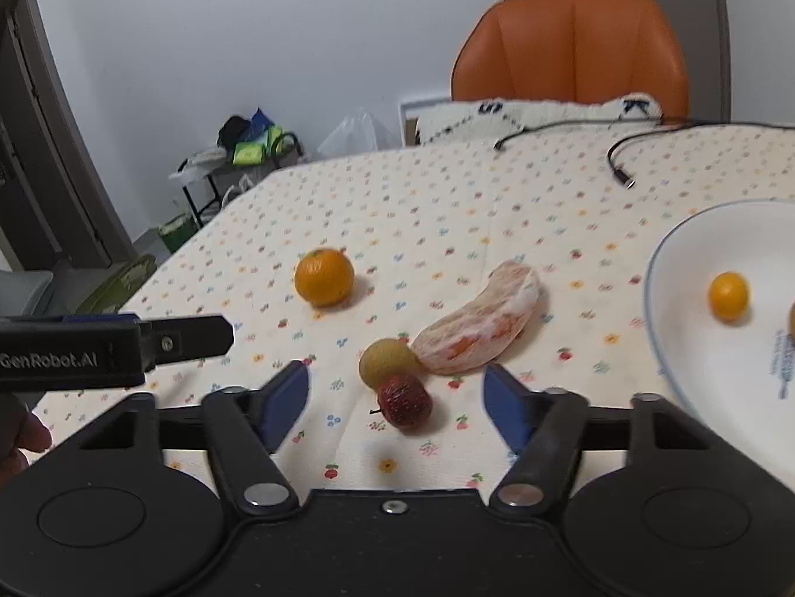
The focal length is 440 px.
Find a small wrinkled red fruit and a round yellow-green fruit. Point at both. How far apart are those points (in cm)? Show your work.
Small wrinkled red fruit: at (404, 401), depth: about 18.0 cm
Round yellow-green fruit: at (385, 360), depth: about 20.4 cm
Offset across the image: about 1.6 cm
Depth offset = 20.4 - 18.0 = 2.4 cm
Distance = sqrt(offset across the image^2 + depth offset^2) = sqrt(1.6^2 + 2.4^2) = 2.9 cm
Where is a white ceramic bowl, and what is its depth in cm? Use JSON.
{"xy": [690, 348], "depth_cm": 16.3}
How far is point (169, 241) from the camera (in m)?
1.991
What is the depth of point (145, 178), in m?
2.317
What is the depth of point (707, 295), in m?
0.184
